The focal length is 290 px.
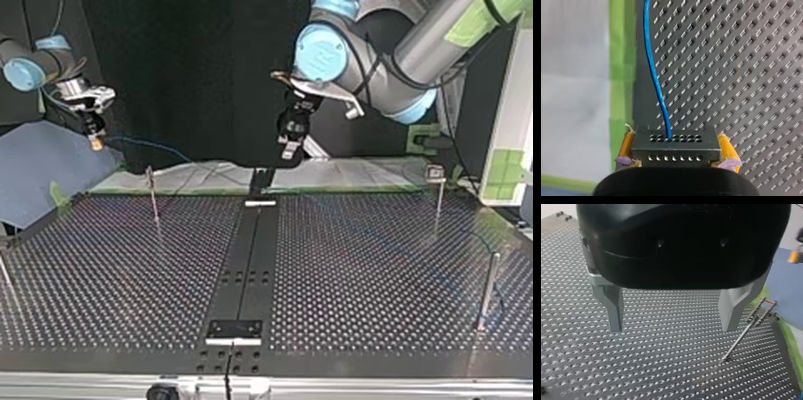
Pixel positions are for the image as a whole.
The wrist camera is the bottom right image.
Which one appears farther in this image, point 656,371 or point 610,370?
point 656,371

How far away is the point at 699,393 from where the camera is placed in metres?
0.536

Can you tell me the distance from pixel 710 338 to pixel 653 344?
17.9cm

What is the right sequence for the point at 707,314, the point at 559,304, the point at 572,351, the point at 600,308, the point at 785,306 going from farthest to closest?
the point at 785,306, the point at 707,314, the point at 600,308, the point at 559,304, the point at 572,351

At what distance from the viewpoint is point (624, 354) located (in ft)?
1.725

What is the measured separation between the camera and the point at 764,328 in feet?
3.005

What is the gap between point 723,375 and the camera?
0.613 meters

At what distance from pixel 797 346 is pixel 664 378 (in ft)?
1.839

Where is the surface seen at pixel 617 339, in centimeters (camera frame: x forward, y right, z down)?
(55.2, -10.5, 7.3)

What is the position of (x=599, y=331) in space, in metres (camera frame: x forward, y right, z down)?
(0.545, -0.139, 0.057)

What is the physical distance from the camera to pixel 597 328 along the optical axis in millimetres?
550

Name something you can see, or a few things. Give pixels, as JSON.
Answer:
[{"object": "thin post", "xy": [742, 336]}]

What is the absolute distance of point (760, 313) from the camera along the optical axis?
3.307 feet

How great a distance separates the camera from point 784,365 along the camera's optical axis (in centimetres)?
77.6

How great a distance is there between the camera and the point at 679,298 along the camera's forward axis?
0.828m

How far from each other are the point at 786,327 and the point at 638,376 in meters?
0.676

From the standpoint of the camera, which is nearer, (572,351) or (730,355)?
(572,351)

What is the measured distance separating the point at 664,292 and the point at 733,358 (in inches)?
10.32
